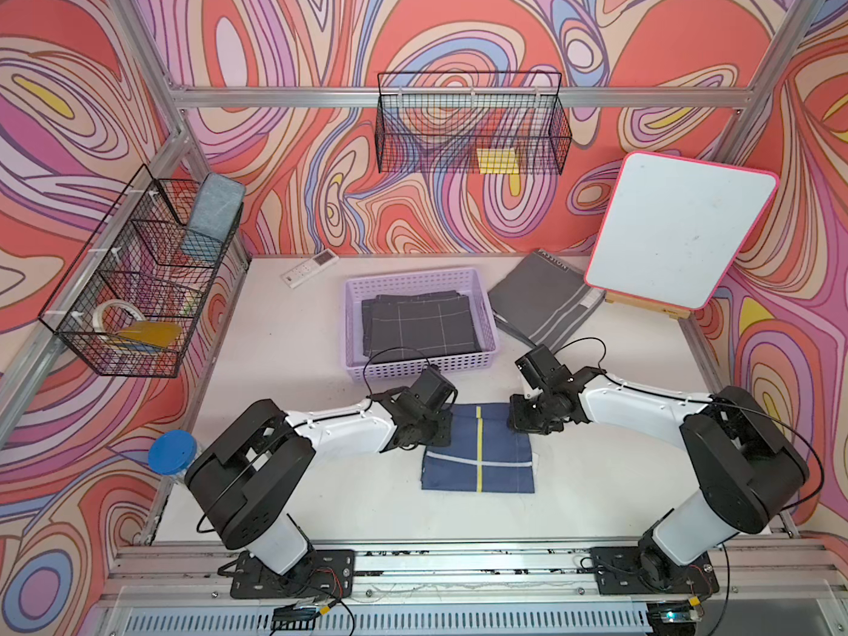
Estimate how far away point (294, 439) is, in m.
0.487
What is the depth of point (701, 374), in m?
1.003
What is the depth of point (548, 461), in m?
0.891
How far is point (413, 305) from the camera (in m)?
1.087
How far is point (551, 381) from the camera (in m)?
0.733
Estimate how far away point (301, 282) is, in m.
1.160
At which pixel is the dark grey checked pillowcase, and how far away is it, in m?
(437, 324), 1.050 m
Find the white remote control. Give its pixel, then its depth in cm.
(323, 260), 120.2 cm
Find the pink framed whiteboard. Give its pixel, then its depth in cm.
(688, 244), 95.2 cm
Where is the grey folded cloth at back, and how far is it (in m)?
(541, 288), 1.139 m
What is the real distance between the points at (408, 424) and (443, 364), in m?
0.310
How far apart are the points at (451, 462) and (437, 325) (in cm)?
31.7
